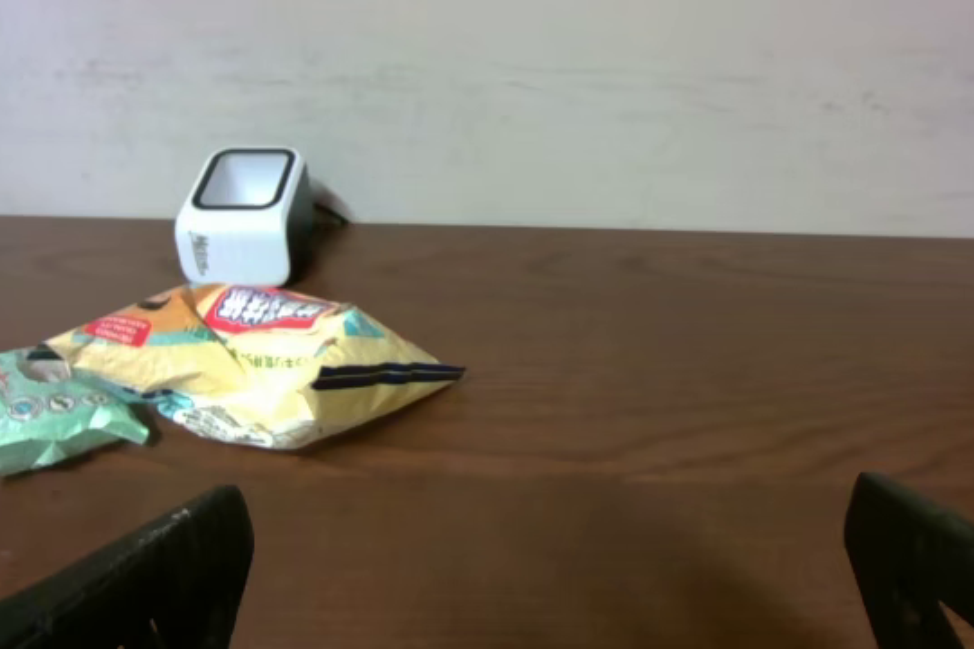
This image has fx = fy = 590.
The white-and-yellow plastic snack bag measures 9.4 centimetres across.
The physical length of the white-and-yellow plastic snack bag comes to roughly 22.3 centimetres.
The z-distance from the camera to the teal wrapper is 31.2 centimetres.
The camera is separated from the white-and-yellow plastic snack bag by 32.6 centimetres.
